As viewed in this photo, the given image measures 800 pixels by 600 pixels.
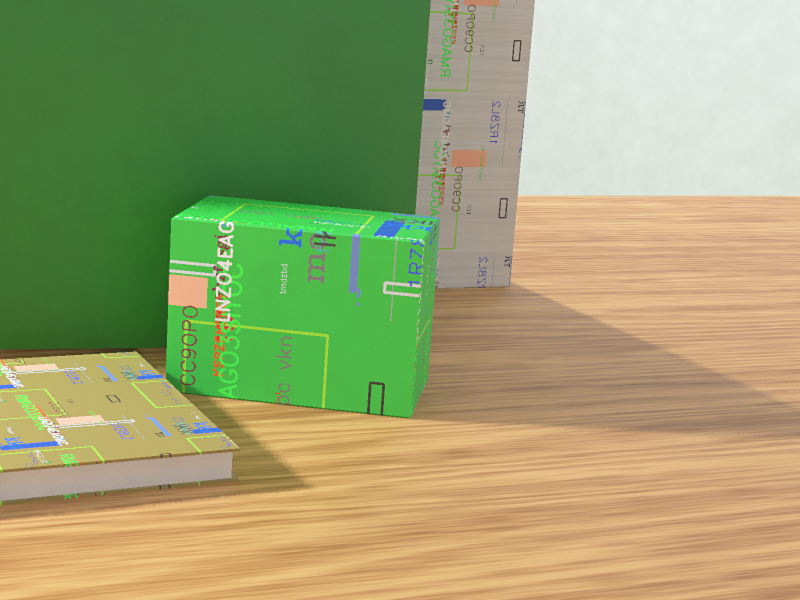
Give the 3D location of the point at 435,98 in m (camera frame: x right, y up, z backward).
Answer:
(0.018, 0.101, -0.772)

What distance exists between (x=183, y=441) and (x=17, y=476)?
0.188ft

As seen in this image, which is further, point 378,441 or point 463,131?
point 463,131

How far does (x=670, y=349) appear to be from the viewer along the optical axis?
2.338ft

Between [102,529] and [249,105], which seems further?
[249,105]

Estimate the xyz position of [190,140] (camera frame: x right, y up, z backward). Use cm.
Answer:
(-8.6, 6.5, -63.1)

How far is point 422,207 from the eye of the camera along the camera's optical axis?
784 millimetres

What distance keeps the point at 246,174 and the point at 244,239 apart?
2.77 inches

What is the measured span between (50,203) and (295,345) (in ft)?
0.40

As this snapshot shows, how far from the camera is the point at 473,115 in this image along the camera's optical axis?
782 mm

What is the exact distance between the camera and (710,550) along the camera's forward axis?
478mm

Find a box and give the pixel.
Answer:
(301, 305)

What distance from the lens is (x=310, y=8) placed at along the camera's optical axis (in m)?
0.63

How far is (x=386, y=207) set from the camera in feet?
2.17

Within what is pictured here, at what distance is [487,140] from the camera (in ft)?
2.59

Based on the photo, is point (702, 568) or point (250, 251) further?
point (250, 251)

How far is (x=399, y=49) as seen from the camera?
646 mm

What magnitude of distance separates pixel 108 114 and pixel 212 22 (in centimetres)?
5.6
